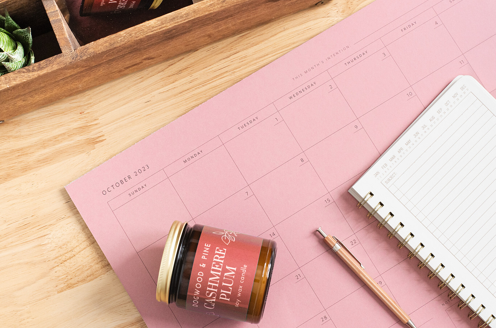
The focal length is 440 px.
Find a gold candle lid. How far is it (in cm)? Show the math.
Pixel: (168, 260)
Edges: (158, 300), (176, 221)
Size in pixels = sqrt((176 - 158)**2 + (300 - 221)**2) = 81 px
Real size ~ 6.8 cm
Distance from the camera = focal length * real size / size in pixels = 440 * 6.8 / 81 = 36.9 cm
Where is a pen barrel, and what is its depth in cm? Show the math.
Pixel: (373, 285)
Edges: (339, 249), (407, 321)
Size in pixels = sqrt((407 - 339)**2 + (321 - 249)**2) = 99 px
Real size ~ 9.7 cm
Distance from the camera = focal length * real size / size in pixels = 440 * 9.7 / 99 = 43.1 cm
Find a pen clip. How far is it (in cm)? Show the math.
Pixel: (348, 251)
Edges: (333, 236), (364, 268)
Size in pixels = sqrt((364 - 333)**2 + (268 - 236)**2) = 45 px
Real size ~ 4.5 cm
Distance from the camera = focal length * real size / size in pixels = 440 * 4.5 / 45 = 44.0 cm
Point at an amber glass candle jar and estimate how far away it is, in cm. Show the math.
Pixel: (216, 271)
Edges: (161, 259), (269, 283)
Size in pixels = sqrt((269 - 161)**2 + (283 - 259)**2) = 111 px
Real size ~ 9.4 cm
Distance from the camera = focal length * real size / size in pixels = 440 * 9.4 / 111 = 37.3 cm
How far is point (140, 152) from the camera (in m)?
0.431
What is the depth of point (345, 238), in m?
0.438
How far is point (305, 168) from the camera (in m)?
0.441
